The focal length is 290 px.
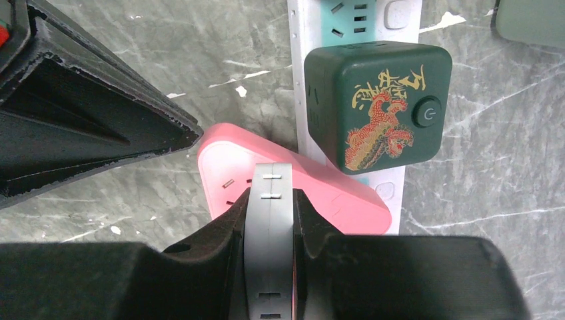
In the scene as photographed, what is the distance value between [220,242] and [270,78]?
5.66 inches

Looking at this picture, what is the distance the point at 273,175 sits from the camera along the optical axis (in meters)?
0.12

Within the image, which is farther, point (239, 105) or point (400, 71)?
point (239, 105)

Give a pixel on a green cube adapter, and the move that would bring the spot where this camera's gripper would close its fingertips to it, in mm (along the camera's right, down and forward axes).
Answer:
(376, 107), offset (48, -43, -13)

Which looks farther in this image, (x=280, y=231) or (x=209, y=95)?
(x=209, y=95)

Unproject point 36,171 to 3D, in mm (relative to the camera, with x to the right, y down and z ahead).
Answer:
(-95, 5, 108)

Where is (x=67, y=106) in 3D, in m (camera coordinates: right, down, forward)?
(-0.076, -0.018, 0.098)

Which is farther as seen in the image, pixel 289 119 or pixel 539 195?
pixel 539 195

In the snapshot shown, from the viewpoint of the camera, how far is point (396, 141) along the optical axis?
0.480ft

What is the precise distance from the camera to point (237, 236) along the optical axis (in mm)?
94

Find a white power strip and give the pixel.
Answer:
[393, 193]

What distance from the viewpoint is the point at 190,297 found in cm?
5.3

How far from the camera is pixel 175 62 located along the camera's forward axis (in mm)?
182

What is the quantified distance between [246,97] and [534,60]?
0.821ft

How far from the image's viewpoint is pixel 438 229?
30.7 cm

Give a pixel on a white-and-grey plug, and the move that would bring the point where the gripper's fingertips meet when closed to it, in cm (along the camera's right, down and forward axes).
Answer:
(268, 200), offset (-0.2, -0.3, -3.8)

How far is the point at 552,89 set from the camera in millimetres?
266

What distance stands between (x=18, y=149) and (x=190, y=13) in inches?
4.64

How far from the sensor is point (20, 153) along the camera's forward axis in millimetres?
99

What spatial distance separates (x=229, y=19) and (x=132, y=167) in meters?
0.12
